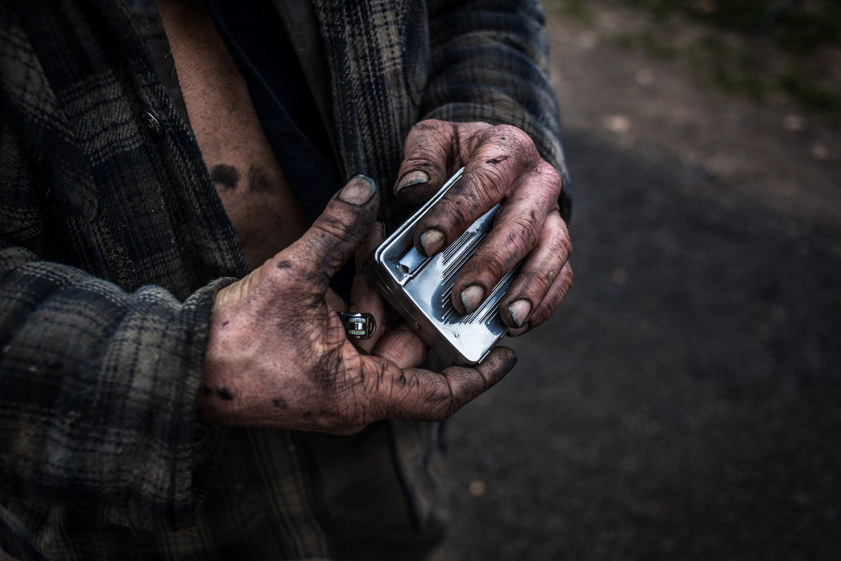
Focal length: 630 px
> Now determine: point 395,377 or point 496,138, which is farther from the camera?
Point 496,138 is deeper.
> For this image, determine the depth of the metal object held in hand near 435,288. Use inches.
The camera is 13.1 inches from the metal object held in hand near 435,288.
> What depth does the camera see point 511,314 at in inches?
Roughly 13.0 inches from the viewpoint.
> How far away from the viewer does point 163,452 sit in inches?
That's 10.7 inches.
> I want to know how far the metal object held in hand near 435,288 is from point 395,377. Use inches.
Roughly 2.1 inches in a straight line.
